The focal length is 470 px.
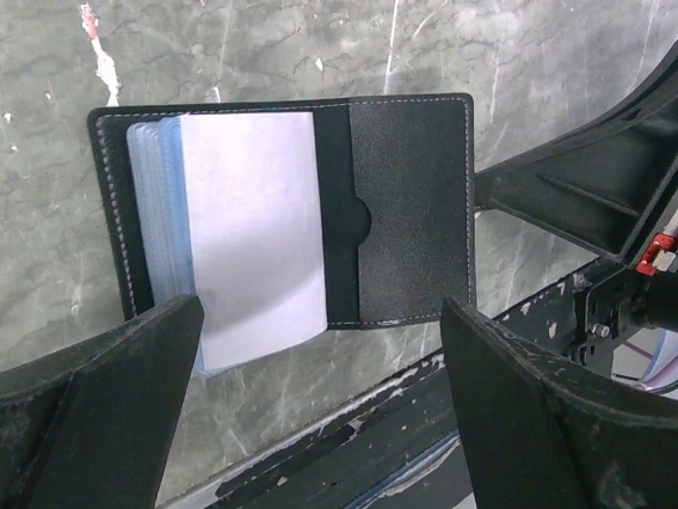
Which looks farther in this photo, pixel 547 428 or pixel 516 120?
pixel 516 120

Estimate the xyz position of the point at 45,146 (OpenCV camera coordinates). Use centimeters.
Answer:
(-9.5, -3.5, 15.0)

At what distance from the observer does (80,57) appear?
0.495 feet

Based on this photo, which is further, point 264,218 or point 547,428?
point 264,218

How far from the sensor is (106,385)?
0.311 ft

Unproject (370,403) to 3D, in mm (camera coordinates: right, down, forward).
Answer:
(17, 80, 252)

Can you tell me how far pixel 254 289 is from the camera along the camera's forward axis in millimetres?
181

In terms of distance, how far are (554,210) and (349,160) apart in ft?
0.35

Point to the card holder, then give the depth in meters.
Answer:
(411, 201), 0.207 meters

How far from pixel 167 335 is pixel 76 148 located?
0.08m

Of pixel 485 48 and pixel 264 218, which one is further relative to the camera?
pixel 485 48

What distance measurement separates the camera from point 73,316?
0.541ft

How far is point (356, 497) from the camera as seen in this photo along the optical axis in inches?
10.23

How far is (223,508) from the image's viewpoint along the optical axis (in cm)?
21.4

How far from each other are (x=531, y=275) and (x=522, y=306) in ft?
0.07

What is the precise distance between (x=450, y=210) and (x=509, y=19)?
124mm

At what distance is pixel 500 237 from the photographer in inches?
11.26

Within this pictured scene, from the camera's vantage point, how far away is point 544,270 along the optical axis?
0.32m
